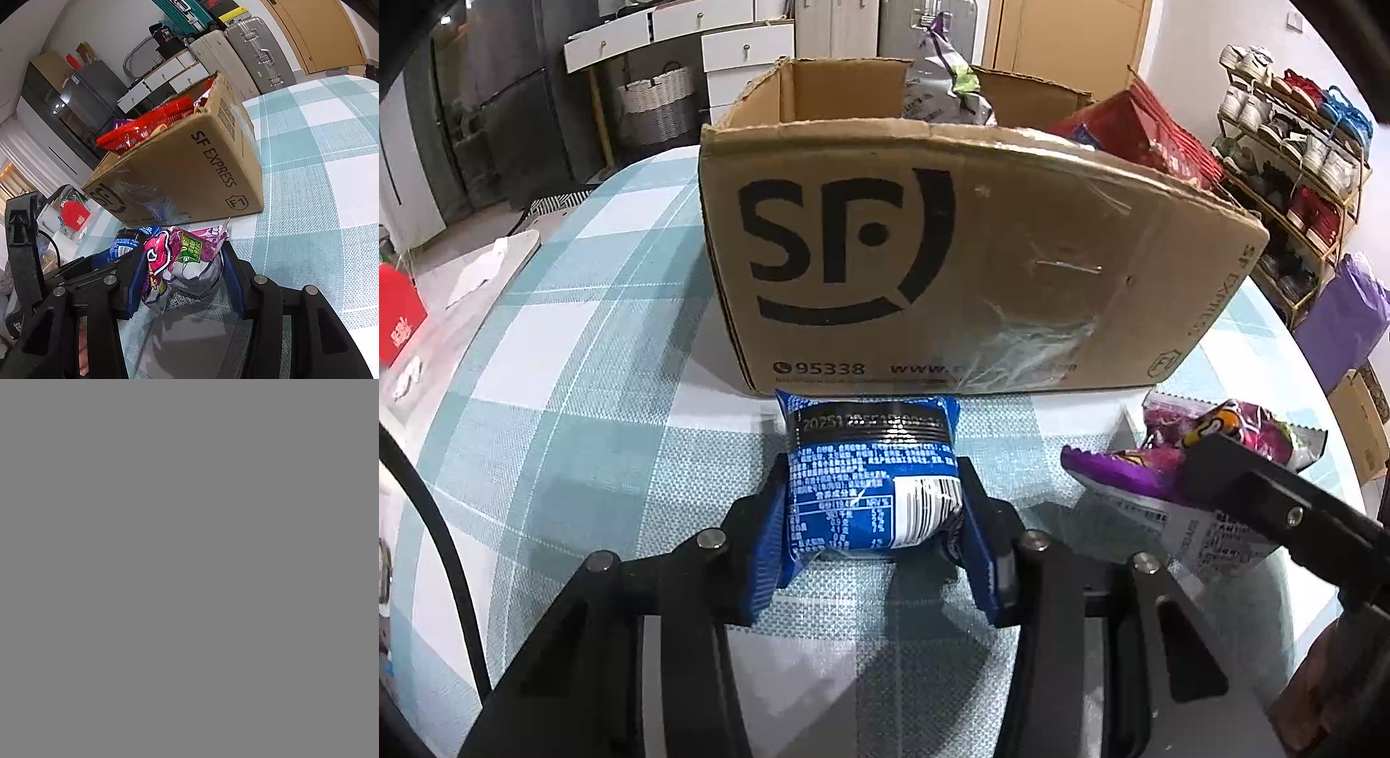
**Question:** Can you tell how far the purple snack bag at (x=182, y=262) is from the camera? Round it.
**Answer:** 9 cm

**Question:** What's the depth to the spot at (x=179, y=257)? Round it.
**Answer:** 9 cm

**Question:** Pick the nearer of the spot at (x=124, y=76) and the spot at (x=234, y=226).
**Answer:** the spot at (x=234, y=226)

**Question:** Depth to the spot at (x=106, y=69), please. Round it.
**Answer:** 188 cm

**Question:** Work out how far the spot at (x=187, y=218) is from the camera's viewpoint. Round it.
**Answer:** 20 cm

**Question:** Is the spot at (x=288, y=153) further back in the scene than the spot at (x=54, y=114)?
**Answer:** nope

**Question:** how far is the purple snack bag at (x=182, y=262) from the spot at (x=106, y=69) in real life
Round it.
**Answer:** 273 cm

**Question:** Any idea how far the spot at (x=288, y=153) is from the spot at (x=179, y=257)? Round it.
**Answer:** 18 cm

